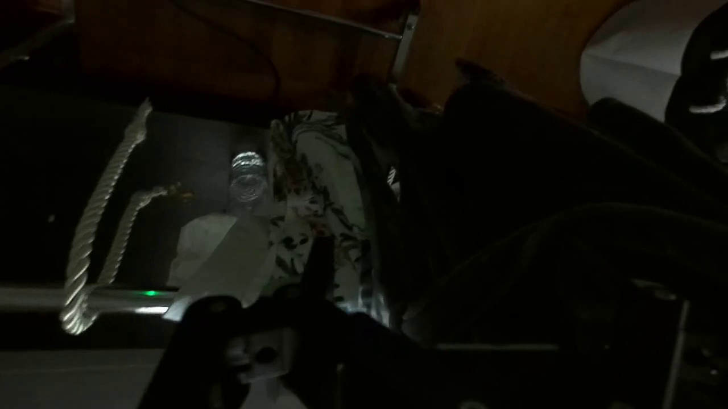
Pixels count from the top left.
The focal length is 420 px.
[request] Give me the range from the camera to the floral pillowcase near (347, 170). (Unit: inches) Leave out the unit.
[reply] 22.3
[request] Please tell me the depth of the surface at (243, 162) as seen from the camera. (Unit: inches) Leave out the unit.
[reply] 30.3
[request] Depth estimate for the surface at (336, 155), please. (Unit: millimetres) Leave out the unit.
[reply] 582
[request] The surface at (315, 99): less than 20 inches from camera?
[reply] no
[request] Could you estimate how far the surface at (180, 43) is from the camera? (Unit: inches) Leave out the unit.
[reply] 40.3
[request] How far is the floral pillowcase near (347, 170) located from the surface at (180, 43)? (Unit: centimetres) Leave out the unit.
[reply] 71.9
